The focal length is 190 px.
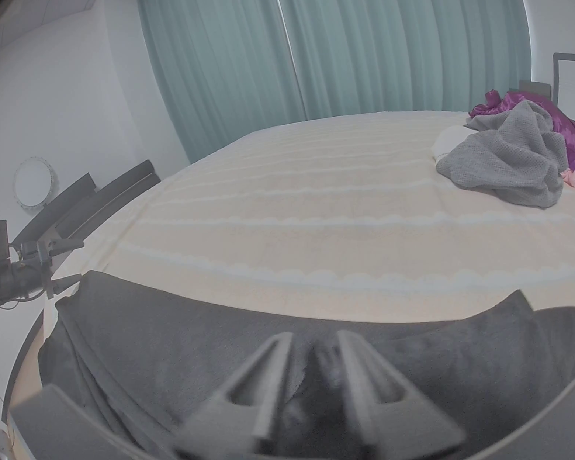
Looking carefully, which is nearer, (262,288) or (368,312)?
(368,312)

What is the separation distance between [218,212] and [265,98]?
1482 mm

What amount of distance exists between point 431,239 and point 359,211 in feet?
0.27

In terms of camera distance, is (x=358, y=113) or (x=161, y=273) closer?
(x=161, y=273)

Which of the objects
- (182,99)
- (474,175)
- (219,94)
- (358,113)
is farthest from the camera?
(182,99)

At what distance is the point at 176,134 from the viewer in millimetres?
1985

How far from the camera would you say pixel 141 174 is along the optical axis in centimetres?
178.6

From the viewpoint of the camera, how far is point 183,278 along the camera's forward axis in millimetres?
197

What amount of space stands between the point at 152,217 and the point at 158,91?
2.33 m

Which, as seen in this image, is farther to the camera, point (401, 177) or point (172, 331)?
point (401, 177)

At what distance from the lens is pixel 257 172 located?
41.0 centimetres

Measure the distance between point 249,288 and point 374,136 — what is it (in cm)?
48.4

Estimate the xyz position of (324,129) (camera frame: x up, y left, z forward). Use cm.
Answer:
(38.1, -13.2, 66.7)

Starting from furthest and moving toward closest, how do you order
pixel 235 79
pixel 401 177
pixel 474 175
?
pixel 235 79 → pixel 401 177 → pixel 474 175

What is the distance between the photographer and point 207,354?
4.36 inches

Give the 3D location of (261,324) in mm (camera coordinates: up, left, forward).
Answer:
(-64, 19, 122)

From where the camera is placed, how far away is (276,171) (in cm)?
38.1

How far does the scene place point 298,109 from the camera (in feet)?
4.33

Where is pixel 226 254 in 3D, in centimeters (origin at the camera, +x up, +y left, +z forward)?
(-2.7, 6.8, 20.9)

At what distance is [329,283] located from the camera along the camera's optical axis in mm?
141

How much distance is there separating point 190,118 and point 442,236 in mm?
2341

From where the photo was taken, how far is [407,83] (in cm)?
89.7

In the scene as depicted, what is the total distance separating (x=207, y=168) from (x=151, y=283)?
0.53 metres
